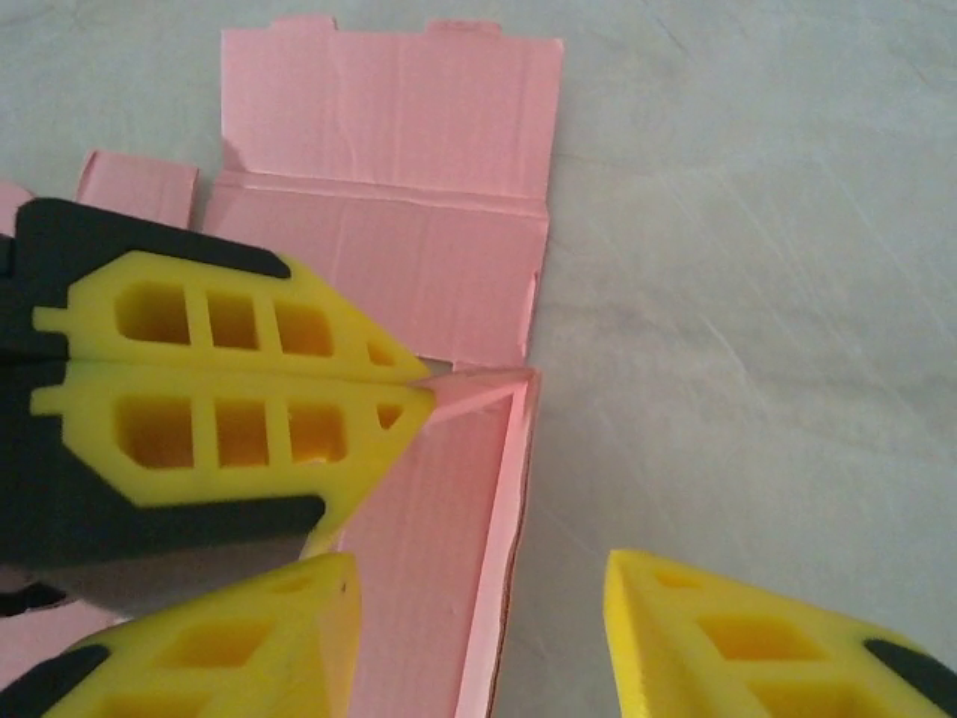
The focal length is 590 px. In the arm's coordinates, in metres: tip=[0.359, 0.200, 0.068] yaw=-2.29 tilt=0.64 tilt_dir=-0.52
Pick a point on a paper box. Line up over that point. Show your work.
Paper box: at (389, 255)
Spot straight below the gripper: (512, 537)
Offset right in the image ≈ -0.033 m
Offset up in the image ≈ 0.075 m
Image right, in the arm's axes = (cos(yaw), sin(yaw)) = (cos(-2.29), sin(-2.29)) = (-0.659, -0.752)
Image up, in the arm's axes = (-sin(yaw), cos(yaw)) = (0.752, -0.659)
Move = offset right × image right + offset up × image up = -0.033 × (-0.659, -0.752) + 0.075 × (0.752, -0.659) = (0.078, -0.025) m
Goal = tip + move = (0.359, 0.200) + (0.078, -0.025) = (0.437, 0.175) m
Length of the move = √(0.078² + (-0.025)²) = 0.082 m
Lined up before moving (within 0.02 m)? 0.082 ≥ 0.02, so no
